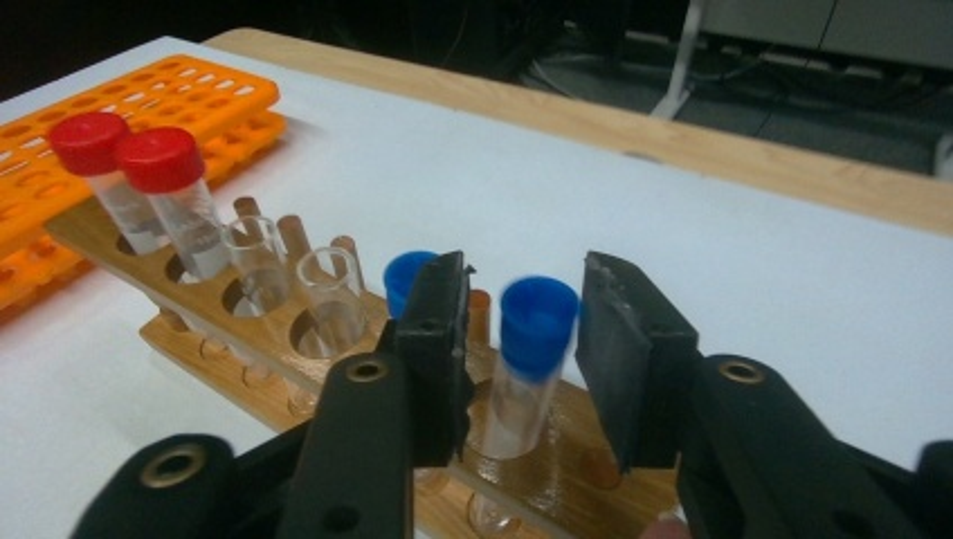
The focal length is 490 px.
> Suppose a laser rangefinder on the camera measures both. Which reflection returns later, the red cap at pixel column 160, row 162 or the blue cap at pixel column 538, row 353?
the red cap
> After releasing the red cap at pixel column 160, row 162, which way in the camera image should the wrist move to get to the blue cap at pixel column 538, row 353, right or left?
right
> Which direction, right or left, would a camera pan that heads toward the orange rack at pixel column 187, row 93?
left
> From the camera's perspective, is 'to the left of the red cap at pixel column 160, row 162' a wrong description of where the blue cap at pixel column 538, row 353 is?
yes
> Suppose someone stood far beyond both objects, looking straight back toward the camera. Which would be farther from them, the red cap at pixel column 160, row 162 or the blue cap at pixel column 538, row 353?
the blue cap
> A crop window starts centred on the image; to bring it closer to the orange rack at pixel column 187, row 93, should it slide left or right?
left
